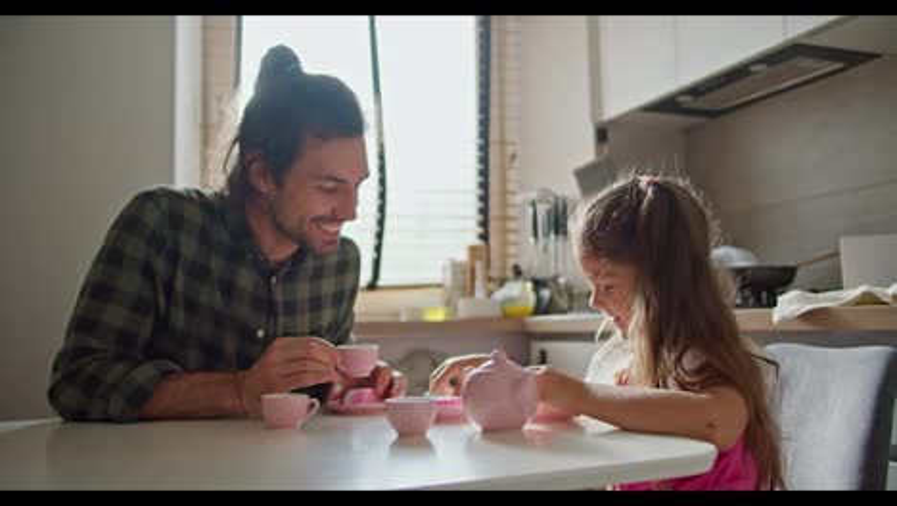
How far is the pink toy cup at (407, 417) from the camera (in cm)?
88.0
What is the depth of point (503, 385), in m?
0.895
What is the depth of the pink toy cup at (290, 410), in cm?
96.7
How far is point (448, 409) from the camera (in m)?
1.034
